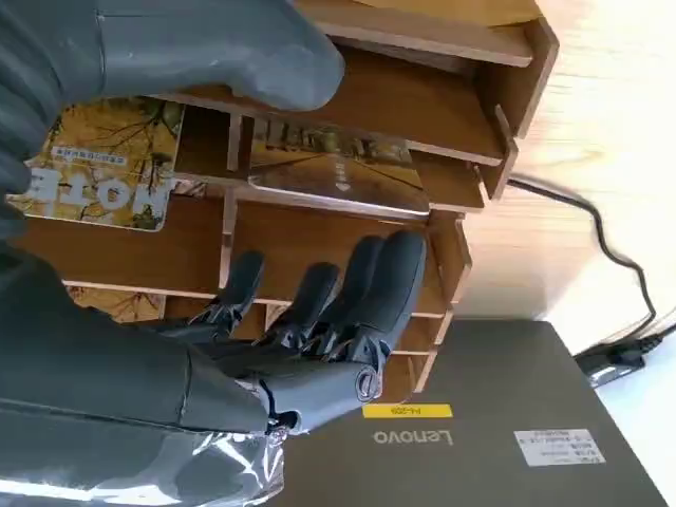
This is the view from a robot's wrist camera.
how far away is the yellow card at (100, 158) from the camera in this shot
about 6.0 inches

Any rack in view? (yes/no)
yes

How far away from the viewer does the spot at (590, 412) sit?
about 15.1 inches

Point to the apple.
I don't see the apple anywhere in the frame.

